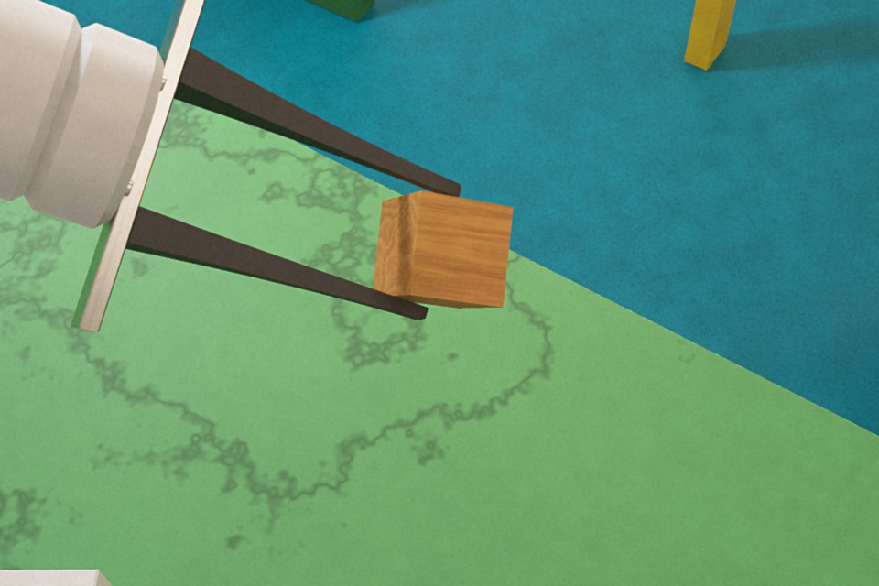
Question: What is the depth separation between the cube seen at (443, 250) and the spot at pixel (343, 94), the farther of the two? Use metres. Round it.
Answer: 1.36 meters

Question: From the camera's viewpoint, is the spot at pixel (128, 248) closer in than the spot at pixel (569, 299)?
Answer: yes

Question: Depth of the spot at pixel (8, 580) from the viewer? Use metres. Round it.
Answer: 0.43 meters

